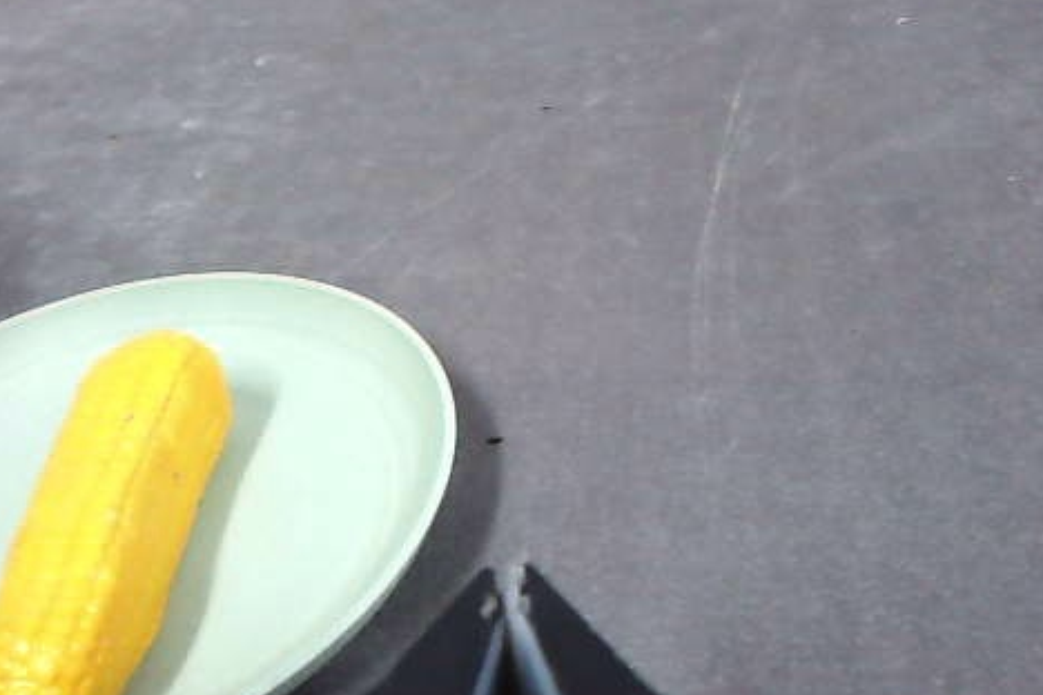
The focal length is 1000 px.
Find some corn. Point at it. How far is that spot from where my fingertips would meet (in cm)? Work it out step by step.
Where the fingertips would meet: at (507, 591), depth ≈ 13.4 cm
Corn: at (76, 607), depth ≈ 23.3 cm
Ahead = object depth - fingertip depth = 23.3 - 13.4 = 9.9 cm
Right of the fingertips ≈ -9.9 cm
Down from the fingertips ≈ 2.2 cm
Straight-line distance = sqrt(ahead^2 + right^2 + down^2) = sqrt(9.9^2 + (-9.9)^2 + 2.2^2) = 14.2 cm
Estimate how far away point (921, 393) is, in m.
0.31
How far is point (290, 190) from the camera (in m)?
0.46
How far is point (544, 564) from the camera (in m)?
0.28
